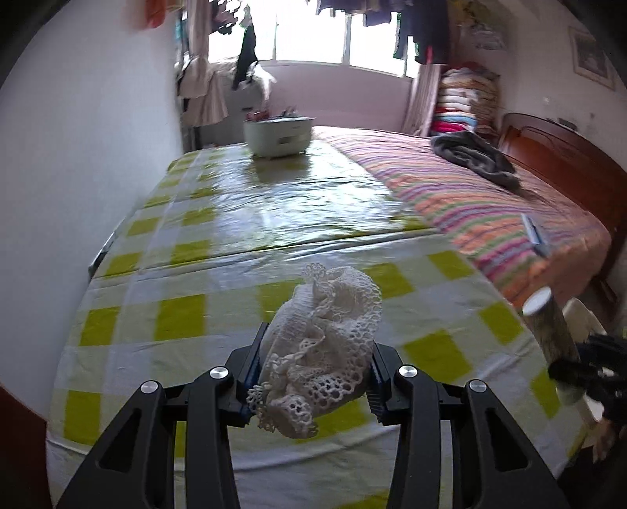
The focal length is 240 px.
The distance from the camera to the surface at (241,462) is 12 cm.
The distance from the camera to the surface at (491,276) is 31 cm.
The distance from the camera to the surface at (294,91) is 201 cm.
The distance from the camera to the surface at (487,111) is 166 cm.
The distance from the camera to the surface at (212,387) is 7 cm.
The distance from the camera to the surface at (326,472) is 11 cm.
